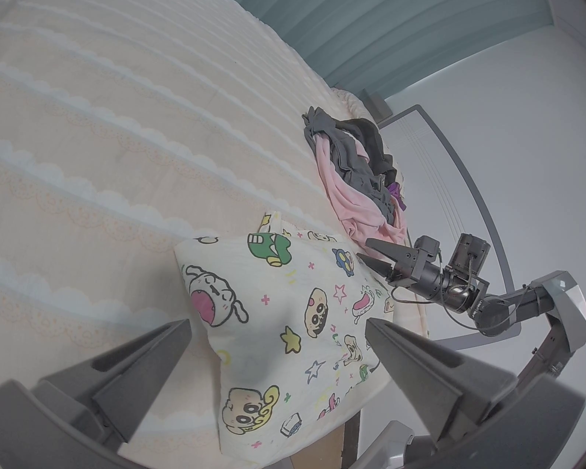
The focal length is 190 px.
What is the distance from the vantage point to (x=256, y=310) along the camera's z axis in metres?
0.130

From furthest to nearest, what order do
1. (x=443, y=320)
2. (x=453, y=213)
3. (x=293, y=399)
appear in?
(x=453, y=213) > (x=443, y=320) > (x=293, y=399)

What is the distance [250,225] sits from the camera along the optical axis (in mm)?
203

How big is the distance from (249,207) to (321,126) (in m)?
0.331

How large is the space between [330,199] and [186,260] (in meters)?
0.307

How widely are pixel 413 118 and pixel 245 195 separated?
1486 mm

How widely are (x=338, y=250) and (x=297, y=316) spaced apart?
0.118 metres

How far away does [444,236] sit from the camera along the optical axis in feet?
2.649

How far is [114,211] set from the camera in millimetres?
103

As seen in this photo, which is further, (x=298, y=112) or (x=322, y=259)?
(x=298, y=112)

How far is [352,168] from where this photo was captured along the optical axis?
0.435 meters

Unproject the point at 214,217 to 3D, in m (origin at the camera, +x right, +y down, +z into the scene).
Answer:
(-0.073, -0.016, 0.171)

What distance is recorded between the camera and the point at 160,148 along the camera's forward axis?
0.144 m

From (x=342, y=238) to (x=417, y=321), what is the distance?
2.186ft

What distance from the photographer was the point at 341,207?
38.0 centimetres

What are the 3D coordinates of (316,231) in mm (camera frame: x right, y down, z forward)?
(37, -4, 303)

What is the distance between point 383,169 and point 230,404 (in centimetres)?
59.9

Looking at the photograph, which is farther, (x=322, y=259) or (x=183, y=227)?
(x=322, y=259)

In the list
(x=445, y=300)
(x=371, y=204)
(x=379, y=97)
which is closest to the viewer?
(x=445, y=300)

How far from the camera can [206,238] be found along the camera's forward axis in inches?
5.69

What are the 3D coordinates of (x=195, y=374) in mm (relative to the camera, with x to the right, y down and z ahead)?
(-67, 100, 107)

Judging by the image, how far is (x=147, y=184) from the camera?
0.128 m

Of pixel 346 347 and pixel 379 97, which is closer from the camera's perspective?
pixel 346 347
